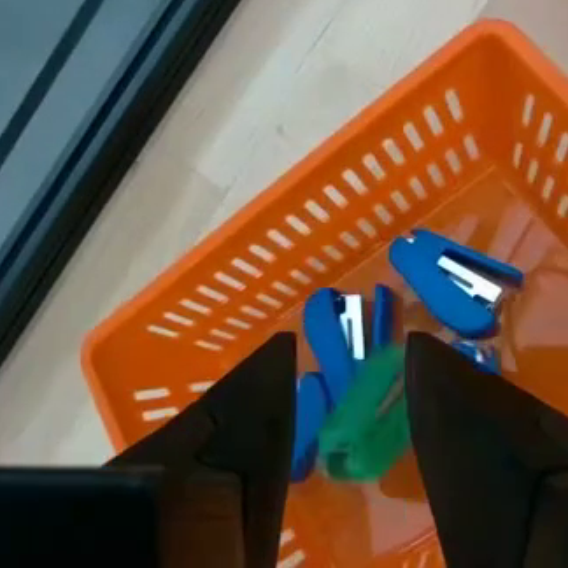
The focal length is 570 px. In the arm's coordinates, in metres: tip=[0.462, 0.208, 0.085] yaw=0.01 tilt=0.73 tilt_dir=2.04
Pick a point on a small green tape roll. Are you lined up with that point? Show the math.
Small green tape roll: at (367, 435)
Spot straight below the gripper: (426, 387)
Offset right in the image ≈ -0.015 m
Offset up in the image ≈ -0.015 m
Image right, in the arm's axes = (cos(yaw), sin(yaw)) = (cos(0.01), sin(0.01)) = (1.000, 0.010)
Image up, in the arm's axes = (-sin(yaw), cos(yaw)) = (-0.010, 1.000)
Move = offset right × image right + offset up × image up = -0.015 × (1.000, 0.010) + (-0.015) × (-0.010, 1.000) = (-0.015, -0.015) m
New position = tip + move = (0.462, 0.208) + (-0.015, -0.015) = (0.447, 0.193) m
Length of the move = √((-0.015)² + (-0.015)²) = 0.021 m
Lined up (within 0.02 m)? 0.021 ≥ 0.02, so no
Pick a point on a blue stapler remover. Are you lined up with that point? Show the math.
Blue stapler remover: at (456, 279)
Spot straight below the gripper: (426, 387)
Offset right in the image ≈ 0.014 m
Offset up in the image ≈ 0.031 m
Image right, in the arm's axes = (cos(yaw), sin(yaw)) = (cos(0.01), sin(0.01)) = (1.000, 0.010)
Image up, in the arm's axes = (-sin(yaw), cos(yaw)) = (-0.010, 1.000)
Move = offset right × image right + offset up × image up = 0.014 × (1.000, 0.010) + 0.031 × (-0.010, 1.000) = (0.014, 0.031) m
New position = tip + move = (0.462, 0.208) + (0.014, 0.031) = (0.476, 0.239) m
Length of the move = √(0.014² + 0.031²) = 0.034 m
Lined up (within 0.02 m)? 0.034 ≥ 0.02, so no
